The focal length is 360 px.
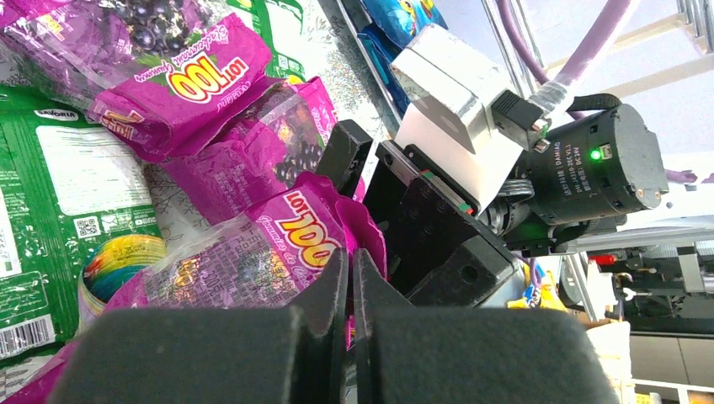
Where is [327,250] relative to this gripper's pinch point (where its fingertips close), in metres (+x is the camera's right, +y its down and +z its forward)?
(-0.011, 0.000, 0.003)

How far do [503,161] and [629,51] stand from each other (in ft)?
1.60

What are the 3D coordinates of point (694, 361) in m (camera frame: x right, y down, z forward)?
(3.530, 1.637, 3.781)

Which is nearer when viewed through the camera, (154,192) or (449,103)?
(449,103)

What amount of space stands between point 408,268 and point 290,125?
0.514 feet

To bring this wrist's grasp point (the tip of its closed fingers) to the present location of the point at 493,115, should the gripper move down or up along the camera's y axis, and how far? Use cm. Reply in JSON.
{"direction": "up", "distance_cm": 5.3}

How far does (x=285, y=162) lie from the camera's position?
275 millimetres

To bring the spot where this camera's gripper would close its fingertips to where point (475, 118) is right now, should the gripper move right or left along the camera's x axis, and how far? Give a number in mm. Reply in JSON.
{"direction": "right", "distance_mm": 46}

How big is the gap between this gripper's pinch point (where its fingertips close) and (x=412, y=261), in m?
0.05

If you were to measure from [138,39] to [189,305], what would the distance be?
0.19 metres

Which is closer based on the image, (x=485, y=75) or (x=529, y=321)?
(x=529, y=321)

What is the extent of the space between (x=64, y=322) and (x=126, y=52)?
0.17 meters

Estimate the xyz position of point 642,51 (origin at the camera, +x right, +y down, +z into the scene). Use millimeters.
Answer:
(378, -205, 476)

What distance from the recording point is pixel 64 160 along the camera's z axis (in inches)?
8.51

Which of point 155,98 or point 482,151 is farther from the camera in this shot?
point 155,98

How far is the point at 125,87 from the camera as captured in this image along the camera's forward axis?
214 mm

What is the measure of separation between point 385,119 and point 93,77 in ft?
1.26

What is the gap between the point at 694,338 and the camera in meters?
3.87

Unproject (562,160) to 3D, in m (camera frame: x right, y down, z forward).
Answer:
(0.108, -0.024, 0.191)

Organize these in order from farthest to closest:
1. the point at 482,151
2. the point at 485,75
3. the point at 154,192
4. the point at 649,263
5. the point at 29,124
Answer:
the point at 649,263
the point at 154,192
the point at 29,124
the point at 482,151
the point at 485,75

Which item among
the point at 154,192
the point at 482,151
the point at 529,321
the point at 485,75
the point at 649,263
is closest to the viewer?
the point at 529,321

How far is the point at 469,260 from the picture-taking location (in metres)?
0.14

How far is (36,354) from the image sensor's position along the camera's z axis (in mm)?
192

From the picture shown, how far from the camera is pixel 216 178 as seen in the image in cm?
24.6

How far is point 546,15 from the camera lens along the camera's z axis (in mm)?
563

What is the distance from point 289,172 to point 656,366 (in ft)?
17.23

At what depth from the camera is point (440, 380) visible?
3.1 centimetres
